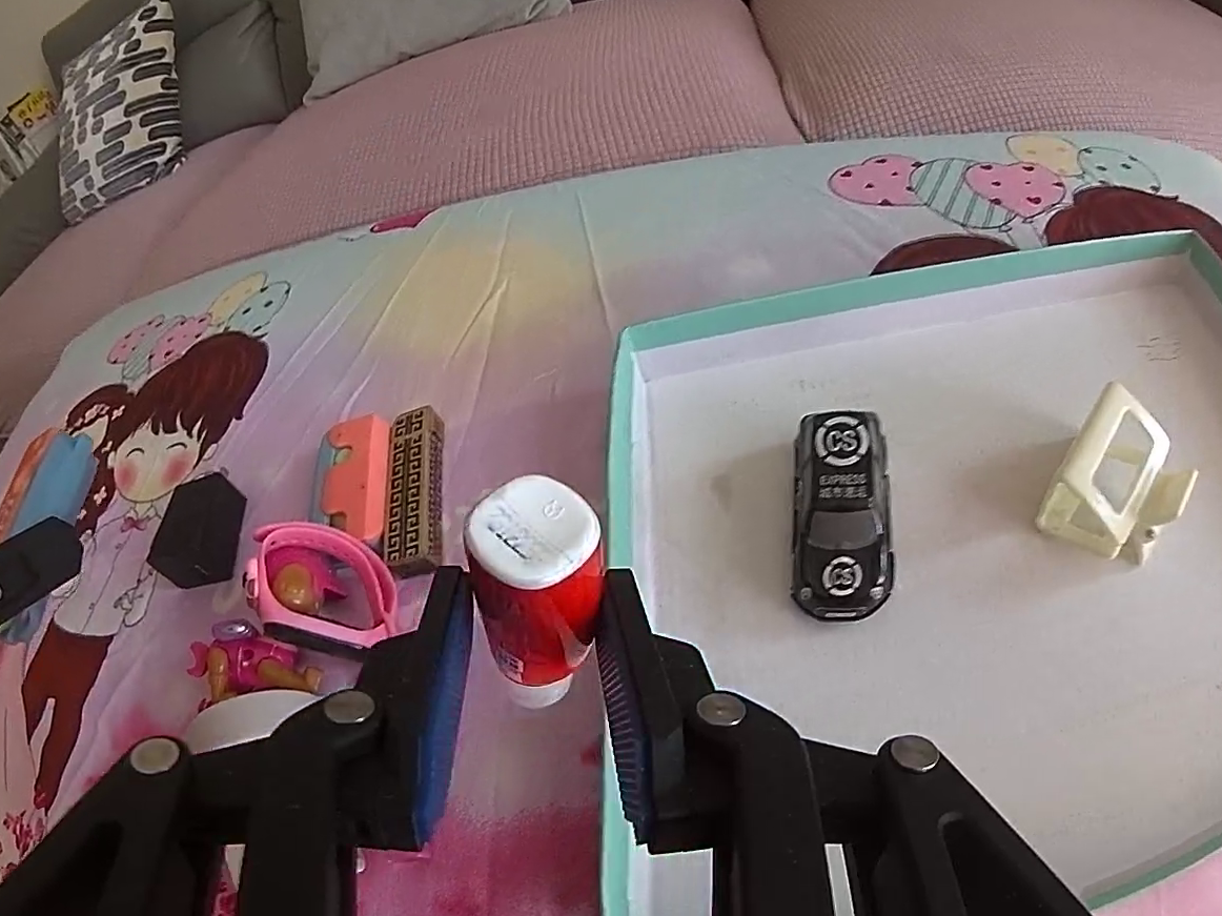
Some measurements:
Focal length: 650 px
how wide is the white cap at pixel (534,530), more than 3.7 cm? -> no
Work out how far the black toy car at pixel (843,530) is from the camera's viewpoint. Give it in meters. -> 0.176 m
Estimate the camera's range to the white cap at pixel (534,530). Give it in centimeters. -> 10.2 cm
